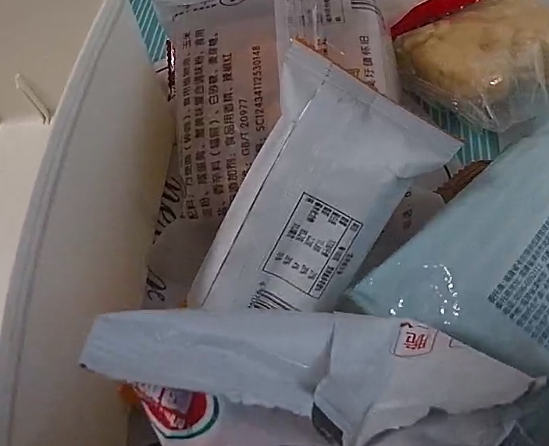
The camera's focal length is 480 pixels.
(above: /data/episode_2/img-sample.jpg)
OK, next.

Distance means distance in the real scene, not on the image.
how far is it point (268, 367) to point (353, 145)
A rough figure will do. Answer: 3 inches
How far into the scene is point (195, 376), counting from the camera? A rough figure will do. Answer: 3 inches
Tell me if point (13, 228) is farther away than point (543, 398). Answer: Yep
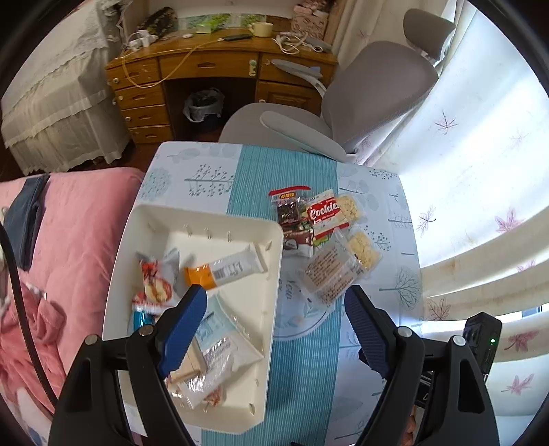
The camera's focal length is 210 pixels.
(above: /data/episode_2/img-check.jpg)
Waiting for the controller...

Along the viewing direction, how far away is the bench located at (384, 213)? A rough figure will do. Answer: 18 inches
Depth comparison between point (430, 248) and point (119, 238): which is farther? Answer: Point (119, 238)
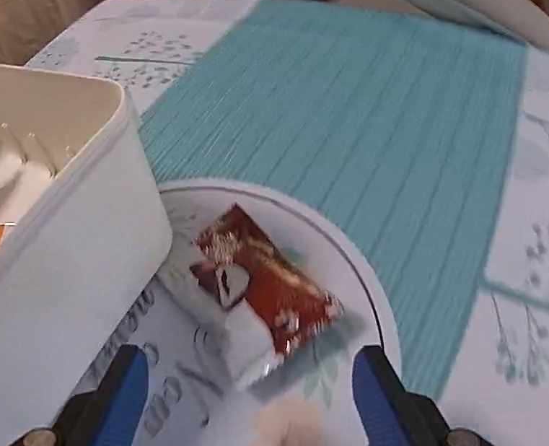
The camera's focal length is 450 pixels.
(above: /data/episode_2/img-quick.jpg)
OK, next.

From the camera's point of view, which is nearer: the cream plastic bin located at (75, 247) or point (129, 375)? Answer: Point (129, 375)
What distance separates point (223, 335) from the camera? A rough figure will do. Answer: 8 inches
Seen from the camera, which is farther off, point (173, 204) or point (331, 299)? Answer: Point (173, 204)
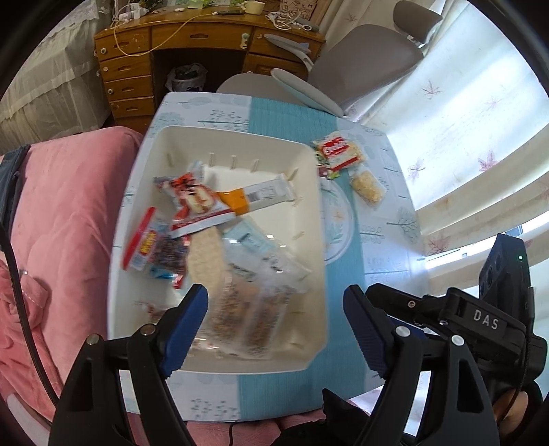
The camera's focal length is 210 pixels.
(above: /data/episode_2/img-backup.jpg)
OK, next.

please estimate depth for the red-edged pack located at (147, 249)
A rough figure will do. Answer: 9 inches
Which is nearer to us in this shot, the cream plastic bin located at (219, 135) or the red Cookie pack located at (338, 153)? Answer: The cream plastic bin
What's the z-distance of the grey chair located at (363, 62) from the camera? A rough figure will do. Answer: 20 inches
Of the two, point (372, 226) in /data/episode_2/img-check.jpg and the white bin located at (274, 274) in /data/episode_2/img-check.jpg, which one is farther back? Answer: Point (372, 226) in /data/episode_2/img-check.jpg
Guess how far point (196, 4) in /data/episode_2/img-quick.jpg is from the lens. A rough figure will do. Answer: 15 inches
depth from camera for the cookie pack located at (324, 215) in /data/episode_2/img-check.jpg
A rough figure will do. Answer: 15 inches
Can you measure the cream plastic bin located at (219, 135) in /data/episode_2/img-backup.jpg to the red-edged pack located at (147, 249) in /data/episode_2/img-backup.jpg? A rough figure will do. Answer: 8 inches
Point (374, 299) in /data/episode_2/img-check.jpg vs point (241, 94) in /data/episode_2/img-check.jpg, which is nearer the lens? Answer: Point (374, 299) in /data/episode_2/img-check.jpg
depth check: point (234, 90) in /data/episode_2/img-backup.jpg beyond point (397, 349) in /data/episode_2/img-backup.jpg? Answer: Yep
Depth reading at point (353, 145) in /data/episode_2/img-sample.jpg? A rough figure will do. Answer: 5 inches
